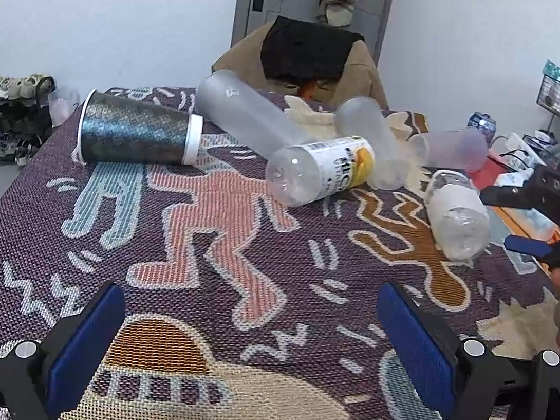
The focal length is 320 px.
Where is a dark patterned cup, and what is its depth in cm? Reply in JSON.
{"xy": [139, 135], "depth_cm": 32.5}
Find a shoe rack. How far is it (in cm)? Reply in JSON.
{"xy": [7, 117], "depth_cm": 142.6}
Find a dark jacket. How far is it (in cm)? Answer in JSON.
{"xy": [308, 50], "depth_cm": 94.0}
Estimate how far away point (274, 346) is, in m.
0.199
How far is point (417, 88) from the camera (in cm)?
137.0
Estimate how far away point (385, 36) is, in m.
1.598
